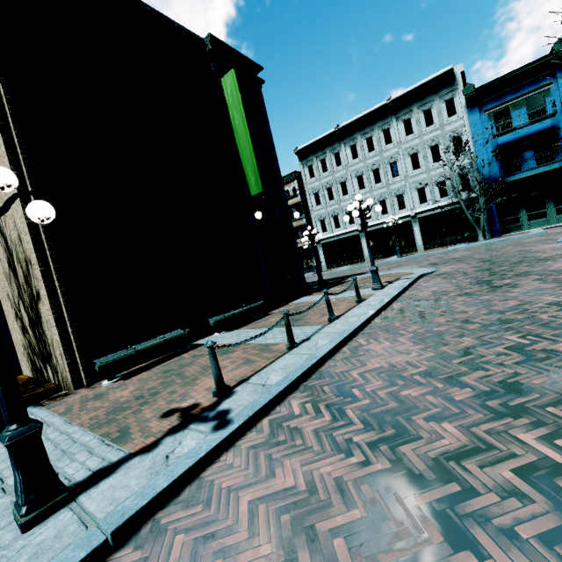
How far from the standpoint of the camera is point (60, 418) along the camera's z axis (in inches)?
202

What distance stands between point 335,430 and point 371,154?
28.3 metres

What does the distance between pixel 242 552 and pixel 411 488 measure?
4.43 feet

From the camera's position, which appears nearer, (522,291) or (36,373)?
(522,291)

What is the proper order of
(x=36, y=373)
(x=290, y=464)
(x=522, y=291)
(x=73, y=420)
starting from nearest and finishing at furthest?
(x=290, y=464)
(x=73, y=420)
(x=522, y=291)
(x=36, y=373)

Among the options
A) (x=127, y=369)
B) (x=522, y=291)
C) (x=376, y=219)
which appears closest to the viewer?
(x=522, y=291)

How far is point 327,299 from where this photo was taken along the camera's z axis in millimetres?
7617

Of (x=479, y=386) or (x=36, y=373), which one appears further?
(x=36, y=373)

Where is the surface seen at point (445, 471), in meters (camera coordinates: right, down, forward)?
(1.34, 1.55, 2.29)

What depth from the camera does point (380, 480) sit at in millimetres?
2348

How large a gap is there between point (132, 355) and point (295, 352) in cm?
437

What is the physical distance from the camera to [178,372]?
6281 millimetres

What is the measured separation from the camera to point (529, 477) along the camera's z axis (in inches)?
81.6

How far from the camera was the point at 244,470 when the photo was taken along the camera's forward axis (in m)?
2.86

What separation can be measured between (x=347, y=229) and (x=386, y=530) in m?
28.7

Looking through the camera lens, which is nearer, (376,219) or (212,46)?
(212,46)

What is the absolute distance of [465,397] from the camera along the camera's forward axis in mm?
3184

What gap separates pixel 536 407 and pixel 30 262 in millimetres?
9896

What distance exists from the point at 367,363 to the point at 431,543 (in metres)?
2.98

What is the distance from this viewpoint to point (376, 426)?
3.05 meters

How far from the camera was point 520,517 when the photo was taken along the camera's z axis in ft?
5.96

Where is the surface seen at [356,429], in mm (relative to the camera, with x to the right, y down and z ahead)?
(821, 1627, 3072)

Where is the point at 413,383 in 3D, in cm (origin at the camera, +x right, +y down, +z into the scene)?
(176, 136, 375)
